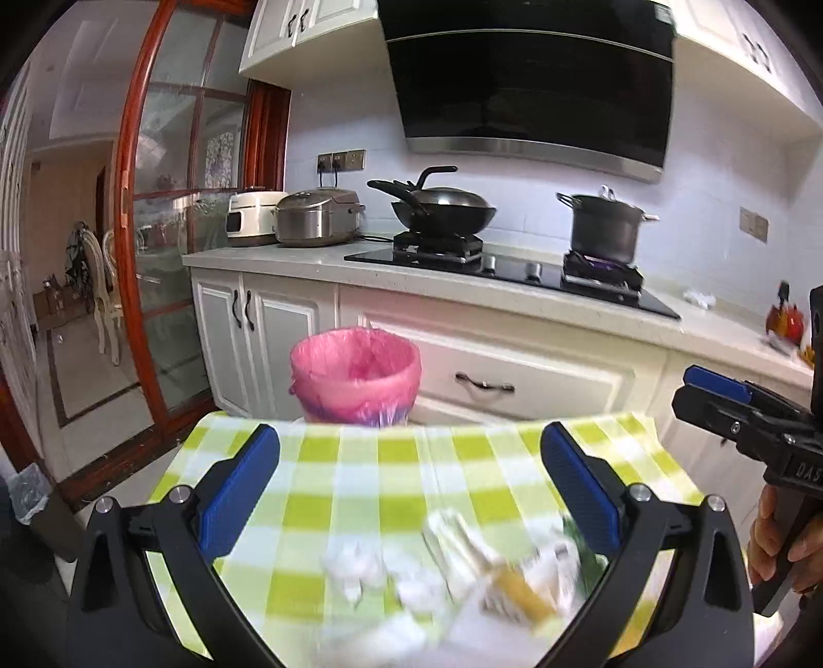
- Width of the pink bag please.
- About 21.8 centimeters.
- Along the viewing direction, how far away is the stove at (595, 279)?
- About 67.1 centimeters.
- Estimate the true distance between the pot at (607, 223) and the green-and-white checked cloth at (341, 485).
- About 76.4 centimeters.
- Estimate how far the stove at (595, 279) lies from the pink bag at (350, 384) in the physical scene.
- About 61.6 centimeters.
